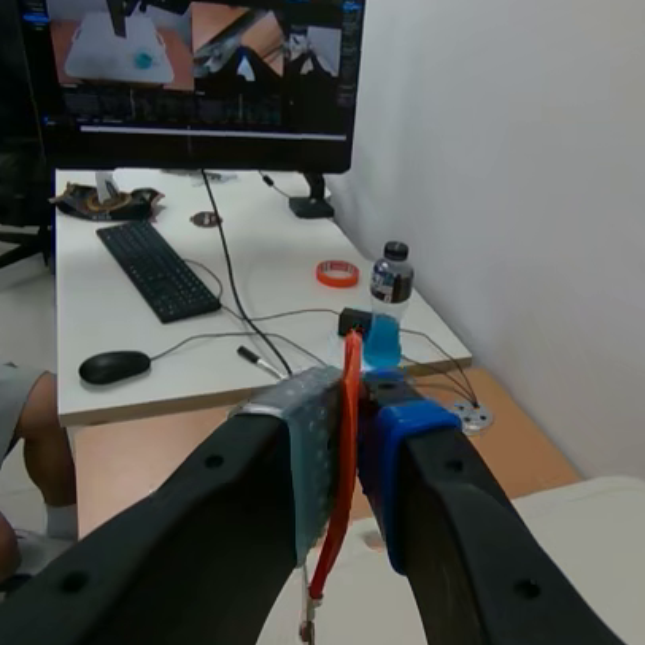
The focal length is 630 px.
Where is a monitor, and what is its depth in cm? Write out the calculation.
Location: (143, 83)
Endpoints: (32, 86), (356, 86)
Size in pixels = 356 - 32 = 324 px
Real size: about 59.3 cm
Distance from the camera = focal length * real size / size in pixels = 630 * 59.3 / 324 = 115.3 cm
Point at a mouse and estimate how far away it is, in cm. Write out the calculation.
Location: (105, 369)
Endpoints: (82, 377), (145, 356)
Size in pixels = sqrt((145 - 82)^2 + (377 - 356)^2) = 66 px
Real size: about 9.6 cm
Distance from the camera = focal length * real size / size in pixels = 630 * 9.6 / 66 = 91.6 cm
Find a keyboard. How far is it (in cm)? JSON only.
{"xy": [172, 289], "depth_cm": 116.8}
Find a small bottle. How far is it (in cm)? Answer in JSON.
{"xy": [391, 274], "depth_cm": 98.5}
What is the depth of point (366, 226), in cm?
155.4
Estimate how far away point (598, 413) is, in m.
0.90
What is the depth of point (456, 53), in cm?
107.8
